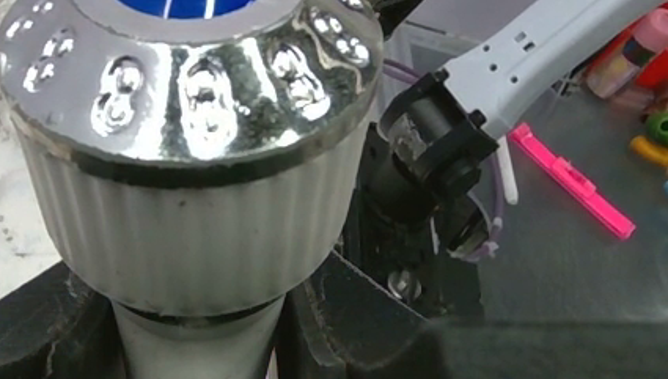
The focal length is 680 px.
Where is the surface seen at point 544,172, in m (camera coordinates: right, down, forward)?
(0.229, -0.021, 0.786)

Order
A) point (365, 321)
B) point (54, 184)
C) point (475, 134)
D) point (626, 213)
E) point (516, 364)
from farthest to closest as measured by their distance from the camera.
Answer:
point (626, 213) > point (475, 134) > point (365, 321) > point (54, 184) > point (516, 364)

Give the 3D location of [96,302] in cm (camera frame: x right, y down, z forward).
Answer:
(-3.1, 1.5, 8.8)

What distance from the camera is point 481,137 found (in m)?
0.54

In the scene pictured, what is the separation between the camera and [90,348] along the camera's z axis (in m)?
0.07

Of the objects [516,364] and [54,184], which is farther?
[54,184]

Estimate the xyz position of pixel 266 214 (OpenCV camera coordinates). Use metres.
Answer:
(-0.006, 0.002, 0.061)

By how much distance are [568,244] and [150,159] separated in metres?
0.72

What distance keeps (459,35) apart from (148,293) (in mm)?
871

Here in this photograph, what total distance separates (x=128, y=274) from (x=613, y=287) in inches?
28.31

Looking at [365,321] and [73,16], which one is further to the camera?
[365,321]

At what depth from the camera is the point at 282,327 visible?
10.0 centimetres

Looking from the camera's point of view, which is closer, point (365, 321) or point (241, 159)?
point (241, 159)

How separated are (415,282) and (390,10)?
0.44 meters

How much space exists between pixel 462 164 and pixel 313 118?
50.7 cm

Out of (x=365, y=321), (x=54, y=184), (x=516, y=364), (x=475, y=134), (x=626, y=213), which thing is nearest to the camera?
(x=516, y=364)

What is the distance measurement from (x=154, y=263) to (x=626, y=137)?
90.6 centimetres

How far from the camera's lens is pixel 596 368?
37 millimetres

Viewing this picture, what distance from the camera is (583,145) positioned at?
0.84 metres

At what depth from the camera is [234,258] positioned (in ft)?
0.21

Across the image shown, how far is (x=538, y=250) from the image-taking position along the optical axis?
707 millimetres

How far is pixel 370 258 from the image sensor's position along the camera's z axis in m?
0.61

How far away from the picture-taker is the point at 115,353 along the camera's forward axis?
91 mm
